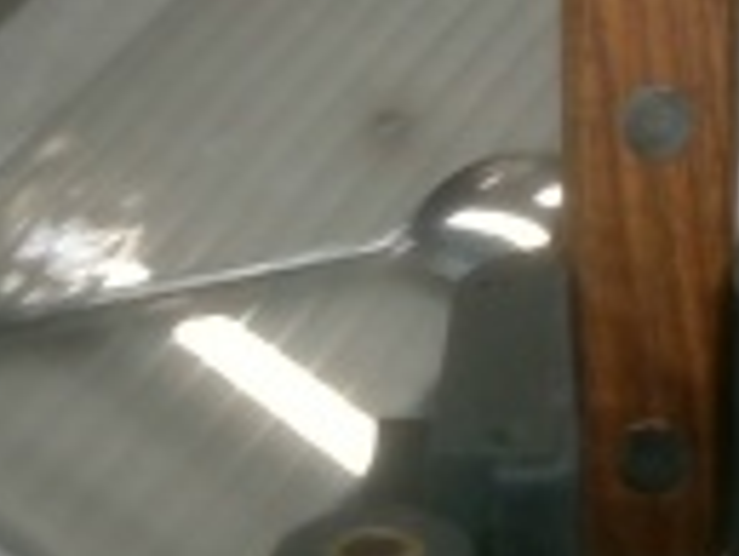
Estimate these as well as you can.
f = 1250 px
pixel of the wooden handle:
(655, 2)
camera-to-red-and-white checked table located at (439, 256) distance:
no red-and-white checked table visible
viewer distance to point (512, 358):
3.3 in
